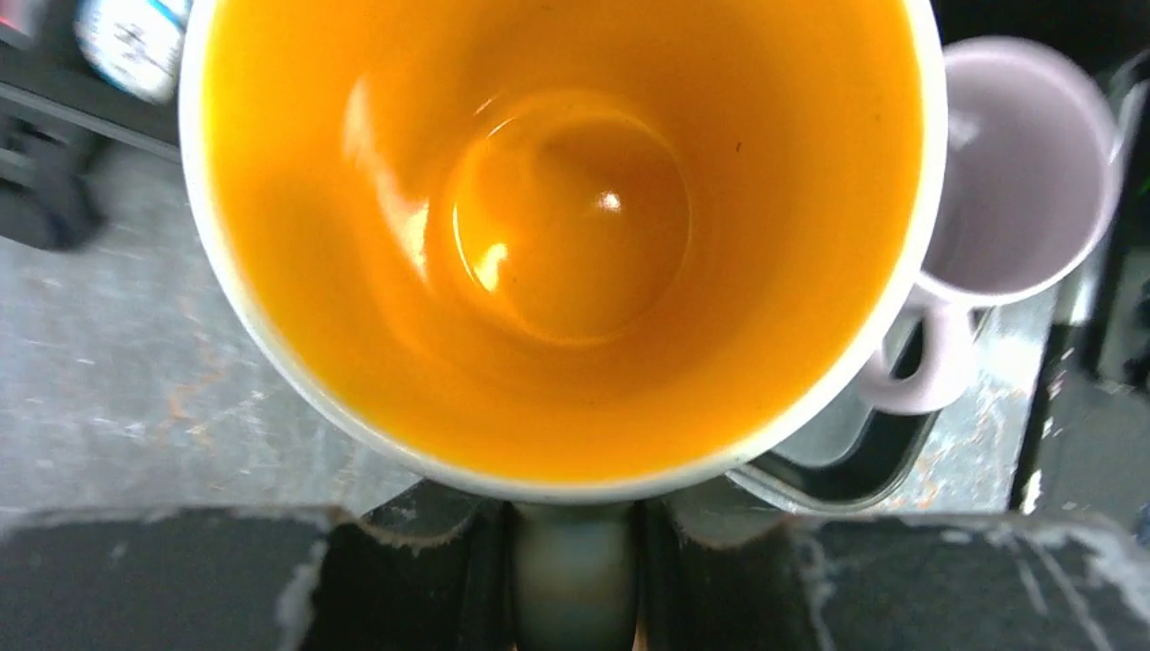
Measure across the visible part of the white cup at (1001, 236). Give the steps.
Physical size ≈ 12.7 cm
Edge pixels: (960, 395), (1050, 49)
Size in pixels = sqrt((1050 - 960)^2 + (395 - 49)^2) = 358 px
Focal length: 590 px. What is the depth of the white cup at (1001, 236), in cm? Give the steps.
Distance = focal length * physical size / size in pixels = 590 * 12.7 / 358 = 20.9 cm
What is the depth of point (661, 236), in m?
0.148
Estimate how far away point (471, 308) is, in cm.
13.4
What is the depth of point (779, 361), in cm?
7.9
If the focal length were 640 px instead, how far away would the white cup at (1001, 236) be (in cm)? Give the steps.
Distance = focal length * physical size / size in pixels = 640 * 12.7 / 358 = 22.7 cm
